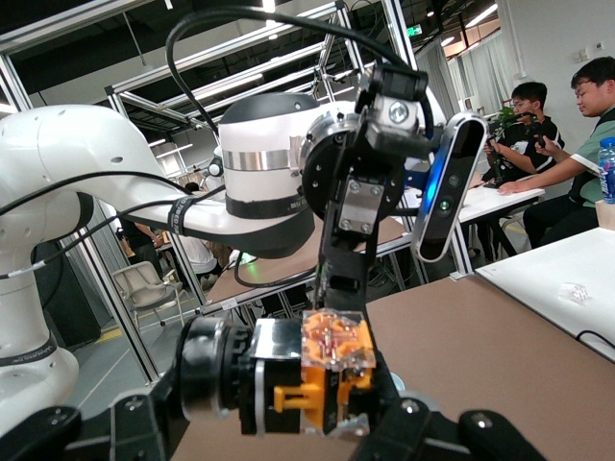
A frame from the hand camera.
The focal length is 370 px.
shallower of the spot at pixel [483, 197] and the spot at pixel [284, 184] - The spot at pixel [284, 184]
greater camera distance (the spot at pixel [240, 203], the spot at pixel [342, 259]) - The spot at pixel [240, 203]
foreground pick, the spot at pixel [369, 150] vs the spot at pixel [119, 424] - The spot at pixel [119, 424]
